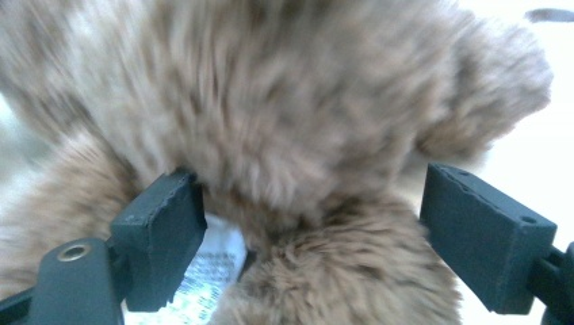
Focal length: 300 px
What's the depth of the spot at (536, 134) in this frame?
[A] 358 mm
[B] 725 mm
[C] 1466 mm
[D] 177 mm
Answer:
D
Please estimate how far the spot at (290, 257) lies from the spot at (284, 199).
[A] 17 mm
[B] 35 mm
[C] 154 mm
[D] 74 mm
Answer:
A
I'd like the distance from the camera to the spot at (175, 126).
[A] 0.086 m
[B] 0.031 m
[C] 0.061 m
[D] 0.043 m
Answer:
A
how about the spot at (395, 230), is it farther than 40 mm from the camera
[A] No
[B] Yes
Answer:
B
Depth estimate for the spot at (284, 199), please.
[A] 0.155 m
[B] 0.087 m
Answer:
B
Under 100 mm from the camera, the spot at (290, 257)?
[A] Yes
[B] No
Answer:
A
